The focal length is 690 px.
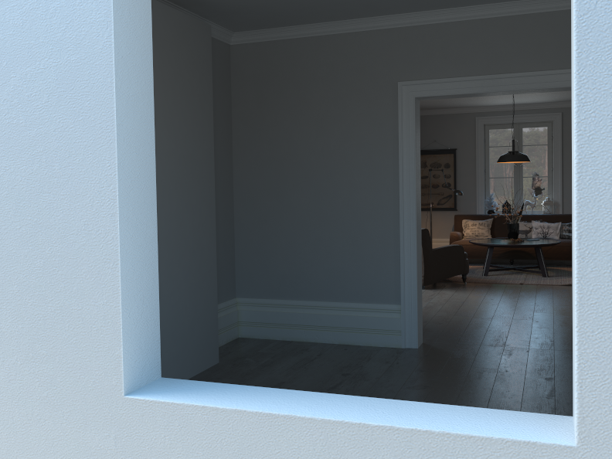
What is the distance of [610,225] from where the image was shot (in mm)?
1491

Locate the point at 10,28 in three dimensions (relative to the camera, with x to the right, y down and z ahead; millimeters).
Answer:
(-878, -595, 1993)

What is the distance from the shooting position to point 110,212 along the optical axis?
1.91 meters

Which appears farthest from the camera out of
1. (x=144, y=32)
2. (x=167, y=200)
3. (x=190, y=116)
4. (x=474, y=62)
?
(x=474, y=62)

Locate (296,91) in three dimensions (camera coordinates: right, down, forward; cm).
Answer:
(-8, -120, 596)

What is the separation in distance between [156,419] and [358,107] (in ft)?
14.0

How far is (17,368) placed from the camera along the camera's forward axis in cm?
206

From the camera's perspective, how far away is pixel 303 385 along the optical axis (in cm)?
469

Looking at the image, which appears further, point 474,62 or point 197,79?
point 474,62

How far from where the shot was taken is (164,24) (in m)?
4.54

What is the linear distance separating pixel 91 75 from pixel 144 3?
0.29 m

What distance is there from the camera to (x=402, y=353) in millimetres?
5565

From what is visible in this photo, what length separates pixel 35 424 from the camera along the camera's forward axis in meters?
2.05

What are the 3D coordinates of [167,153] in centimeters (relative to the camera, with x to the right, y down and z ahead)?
(-94, -51, 460)

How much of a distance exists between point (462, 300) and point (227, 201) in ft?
11.1

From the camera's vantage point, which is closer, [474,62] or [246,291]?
[474,62]

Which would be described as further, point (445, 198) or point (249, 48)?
point (445, 198)

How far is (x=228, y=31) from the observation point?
5934 mm

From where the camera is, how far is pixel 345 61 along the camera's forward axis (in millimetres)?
5795

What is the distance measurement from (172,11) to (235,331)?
9.42ft

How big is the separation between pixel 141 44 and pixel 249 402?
1.08m

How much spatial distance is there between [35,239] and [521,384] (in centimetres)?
363

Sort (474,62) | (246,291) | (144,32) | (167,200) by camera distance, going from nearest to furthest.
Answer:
(144,32) → (167,200) → (474,62) → (246,291)
